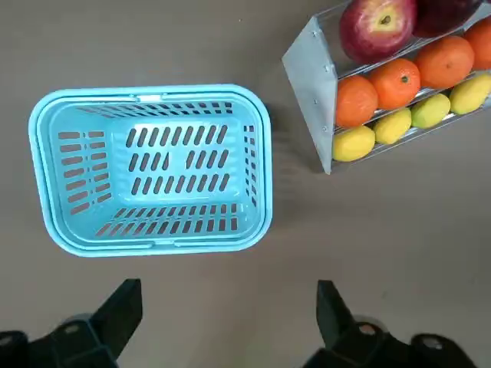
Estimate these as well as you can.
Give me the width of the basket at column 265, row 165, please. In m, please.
Roughly 0.324 m.
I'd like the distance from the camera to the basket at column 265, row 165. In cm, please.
Roughly 41.6 cm.
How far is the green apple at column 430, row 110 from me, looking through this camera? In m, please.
Roughly 0.541 m.
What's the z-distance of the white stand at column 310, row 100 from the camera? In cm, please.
Roughly 49.3 cm.
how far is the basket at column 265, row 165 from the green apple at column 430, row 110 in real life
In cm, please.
Roughly 35.3 cm.
